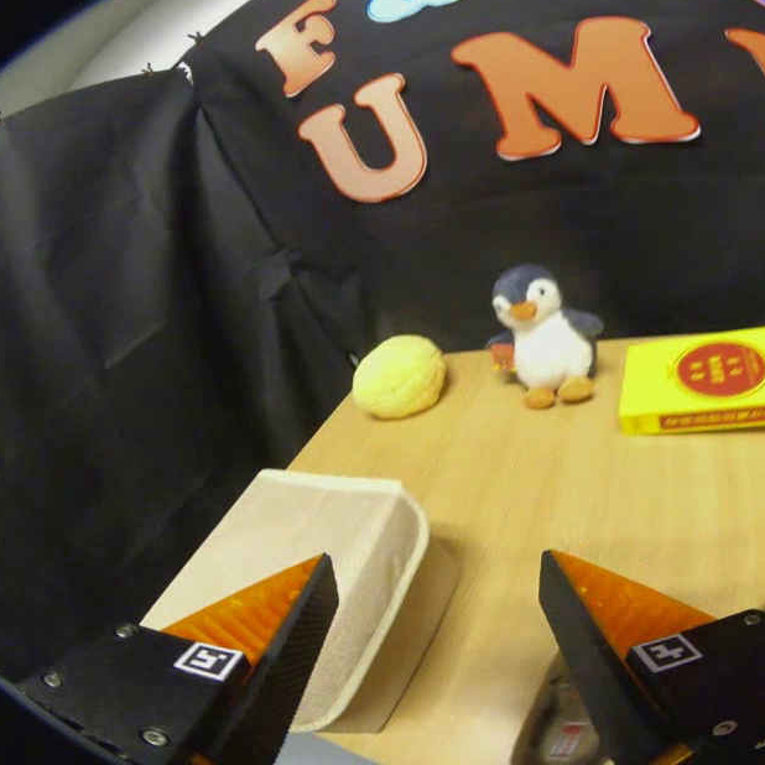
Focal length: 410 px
**Is the round yellow bun-like toy located at column 401, row 370 too wide for gripper fingers that max out at 7 cm? Yes or no?**
yes

**right or left: where does the penguin toy located at column 550, row 337 have to go to get to the round yellow bun-like toy located at column 401, row 370?**
left

**Relative to the penguin toy located at column 550, row 337, how far left/right, up/down and forward/back is the yellow box located at column 714, row 380, using the camera's directions? Give it in cm.**
19.0 cm right, 7.6 cm down, 14.0 cm back

**Moving the yellow box located at column 714, row 380 so it sits at the round yellow bun-like toy located at column 401, row 370: farther from the camera, or closer to the camera?**
farther

